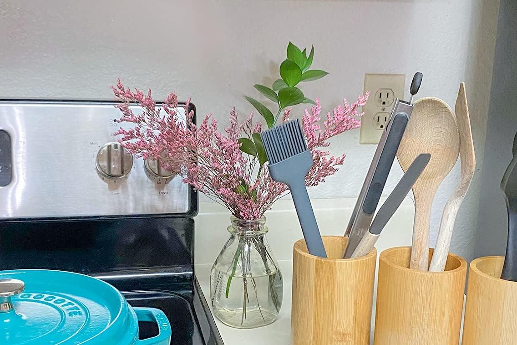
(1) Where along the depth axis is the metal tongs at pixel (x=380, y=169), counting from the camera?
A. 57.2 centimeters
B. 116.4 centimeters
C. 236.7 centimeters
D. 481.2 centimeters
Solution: B.
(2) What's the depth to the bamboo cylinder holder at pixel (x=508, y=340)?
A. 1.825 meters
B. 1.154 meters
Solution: B.
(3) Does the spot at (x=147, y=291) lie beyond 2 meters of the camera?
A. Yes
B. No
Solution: B.
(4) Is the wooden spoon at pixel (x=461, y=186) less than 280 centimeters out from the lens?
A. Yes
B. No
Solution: A.
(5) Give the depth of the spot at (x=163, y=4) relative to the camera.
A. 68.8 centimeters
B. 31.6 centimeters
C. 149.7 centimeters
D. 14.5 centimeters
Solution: C.
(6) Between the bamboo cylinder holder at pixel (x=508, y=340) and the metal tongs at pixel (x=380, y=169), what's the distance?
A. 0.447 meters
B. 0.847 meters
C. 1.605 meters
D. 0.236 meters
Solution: D.
